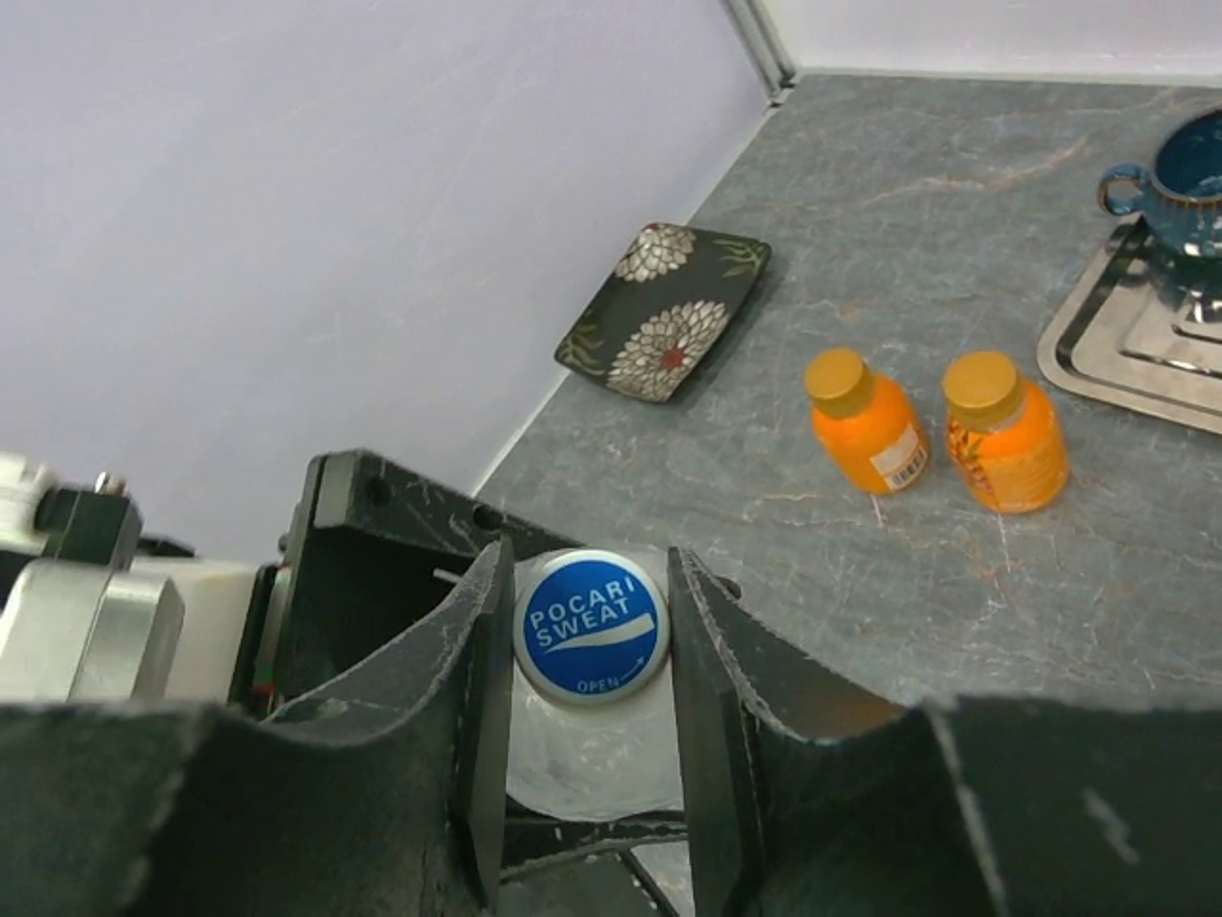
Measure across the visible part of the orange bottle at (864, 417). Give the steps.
True size: about 6.1 cm
Opposite edges: (825, 446), (903, 391)
Size in the image = sqrt((903 - 825)^2 + (446 - 391)^2) = 95 px
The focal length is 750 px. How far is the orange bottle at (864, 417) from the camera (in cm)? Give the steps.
Distance = focal length * true size / size in the image = 750 * 6.1 / 95 = 48.2 cm
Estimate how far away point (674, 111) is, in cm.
84.7
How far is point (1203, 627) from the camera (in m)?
0.399
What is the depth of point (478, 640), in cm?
9.7
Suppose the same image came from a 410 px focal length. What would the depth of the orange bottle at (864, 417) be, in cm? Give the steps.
Distance = focal length * true size / size in the image = 410 * 6.1 / 95 = 26.3 cm
